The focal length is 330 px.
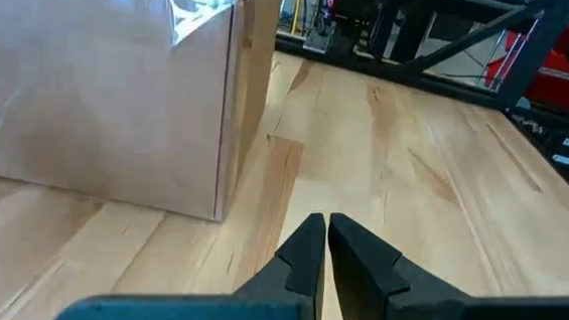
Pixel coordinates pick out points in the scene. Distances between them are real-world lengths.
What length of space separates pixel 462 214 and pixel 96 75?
1.062 ft

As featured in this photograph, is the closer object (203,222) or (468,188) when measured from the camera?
(203,222)

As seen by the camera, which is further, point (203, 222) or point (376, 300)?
point (203, 222)

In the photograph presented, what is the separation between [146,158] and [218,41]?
0.10 m

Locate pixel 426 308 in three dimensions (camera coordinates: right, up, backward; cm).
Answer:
(1.9, -2.0, -4.3)

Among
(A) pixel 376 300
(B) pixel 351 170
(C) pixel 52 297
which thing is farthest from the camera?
(B) pixel 351 170

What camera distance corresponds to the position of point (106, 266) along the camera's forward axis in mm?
203

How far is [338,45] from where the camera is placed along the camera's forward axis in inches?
26.08

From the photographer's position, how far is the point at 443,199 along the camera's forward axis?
0.33 m

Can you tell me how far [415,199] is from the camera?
31.6 cm

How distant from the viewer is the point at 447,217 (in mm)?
302

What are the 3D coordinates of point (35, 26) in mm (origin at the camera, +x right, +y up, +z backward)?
(-134, 72, -182)

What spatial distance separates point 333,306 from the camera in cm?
20.3

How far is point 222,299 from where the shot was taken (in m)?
0.04

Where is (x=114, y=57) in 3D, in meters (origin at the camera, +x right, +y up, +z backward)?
(-0.095, 0.057, -0.187)

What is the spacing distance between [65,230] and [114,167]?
5.1 centimetres

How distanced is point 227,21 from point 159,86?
5.7cm

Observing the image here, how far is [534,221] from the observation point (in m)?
0.33

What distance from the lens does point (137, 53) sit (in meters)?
0.18

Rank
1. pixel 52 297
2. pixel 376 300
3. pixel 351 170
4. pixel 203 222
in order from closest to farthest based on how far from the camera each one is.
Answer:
pixel 376 300
pixel 52 297
pixel 203 222
pixel 351 170

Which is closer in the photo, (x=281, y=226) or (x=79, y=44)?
(x=79, y=44)

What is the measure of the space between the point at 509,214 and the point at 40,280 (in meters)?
0.40

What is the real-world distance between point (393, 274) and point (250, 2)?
174 mm
